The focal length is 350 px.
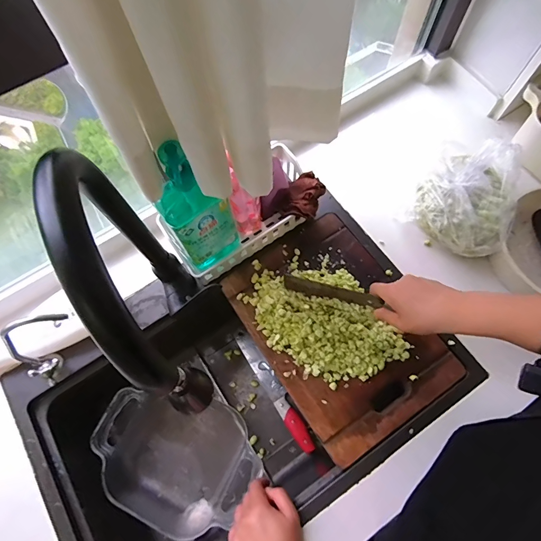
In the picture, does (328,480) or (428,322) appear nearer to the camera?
(428,322)

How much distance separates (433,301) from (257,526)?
0.39 m

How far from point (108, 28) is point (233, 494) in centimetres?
74.8

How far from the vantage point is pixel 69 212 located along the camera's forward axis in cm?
22.5

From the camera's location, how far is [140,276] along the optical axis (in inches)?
25.89

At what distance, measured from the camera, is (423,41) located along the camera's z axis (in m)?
0.75

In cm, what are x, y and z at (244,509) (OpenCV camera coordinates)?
(-3.9, 35.4, 52.2)

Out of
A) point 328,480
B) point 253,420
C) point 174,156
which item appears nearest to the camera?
point 174,156

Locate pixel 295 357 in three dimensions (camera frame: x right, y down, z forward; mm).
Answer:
(42, 146, 594)

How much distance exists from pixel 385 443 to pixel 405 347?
0.502 ft

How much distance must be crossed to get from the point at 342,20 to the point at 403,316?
1.138 ft

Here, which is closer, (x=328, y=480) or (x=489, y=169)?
(x=328, y=480)

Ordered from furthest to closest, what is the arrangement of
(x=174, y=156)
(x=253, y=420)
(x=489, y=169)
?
1. (x=253, y=420)
2. (x=489, y=169)
3. (x=174, y=156)

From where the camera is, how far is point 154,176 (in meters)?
0.43

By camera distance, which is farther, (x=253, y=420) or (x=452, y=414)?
(x=253, y=420)

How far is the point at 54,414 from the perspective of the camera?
62.0 cm

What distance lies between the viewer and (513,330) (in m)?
0.39

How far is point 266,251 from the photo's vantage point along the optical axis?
668 mm

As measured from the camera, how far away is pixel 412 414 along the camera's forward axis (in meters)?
0.56

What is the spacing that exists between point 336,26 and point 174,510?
2.678 ft

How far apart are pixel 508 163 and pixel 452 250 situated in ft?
0.57

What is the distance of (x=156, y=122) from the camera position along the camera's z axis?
1.329 feet

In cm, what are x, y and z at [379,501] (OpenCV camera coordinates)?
(16.0, 34.1, 52.0)
